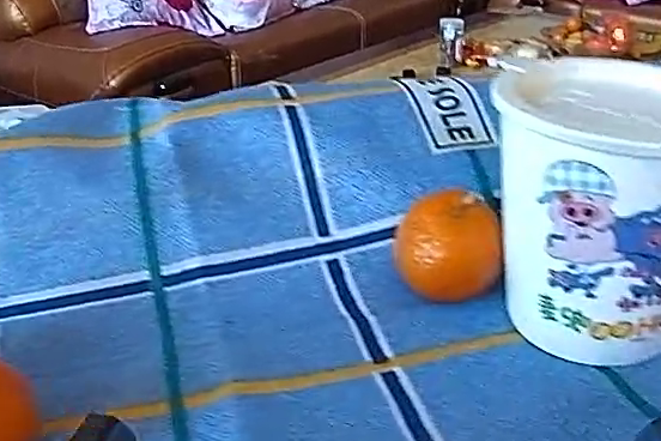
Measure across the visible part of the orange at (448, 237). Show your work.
Real size: about 4.6 cm
Edge pixels: (448, 189), (448, 301)
Size in the image = 301 - 189 = 112 px
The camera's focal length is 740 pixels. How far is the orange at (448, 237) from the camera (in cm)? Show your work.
Depth = focal length * real size / size in the image = 740 * 4.6 / 112 = 30.4 cm
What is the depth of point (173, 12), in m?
2.263
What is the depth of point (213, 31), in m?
2.372
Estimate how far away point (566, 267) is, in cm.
25.3
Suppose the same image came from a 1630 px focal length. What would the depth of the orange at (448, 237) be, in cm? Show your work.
Depth = focal length * real size / size in the image = 1630 * 4.6 / 112 = 66.9 cm
